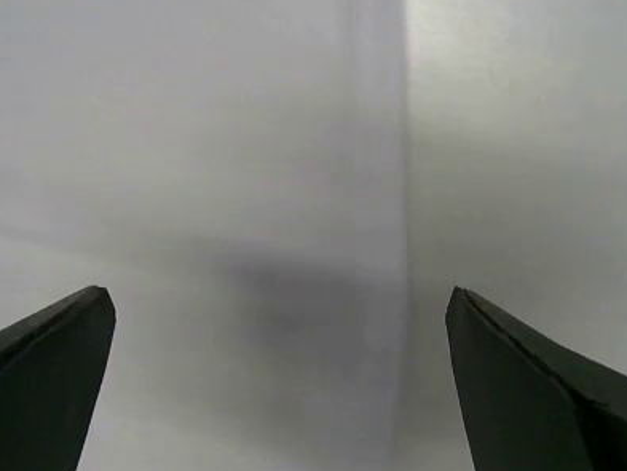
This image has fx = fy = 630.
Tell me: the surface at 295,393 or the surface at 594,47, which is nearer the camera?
The surface at 594,47
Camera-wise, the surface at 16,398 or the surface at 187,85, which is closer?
The surface at 16,398
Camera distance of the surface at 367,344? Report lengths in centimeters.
22.9 cm
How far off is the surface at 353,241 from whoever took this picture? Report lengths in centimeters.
22.1 cm
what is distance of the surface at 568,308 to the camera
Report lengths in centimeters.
21.8 cm
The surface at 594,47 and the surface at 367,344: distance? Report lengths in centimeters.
12.5 cm
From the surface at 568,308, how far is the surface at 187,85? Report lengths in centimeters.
15.3 cm
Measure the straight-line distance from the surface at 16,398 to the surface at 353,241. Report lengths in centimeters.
13.8 cm
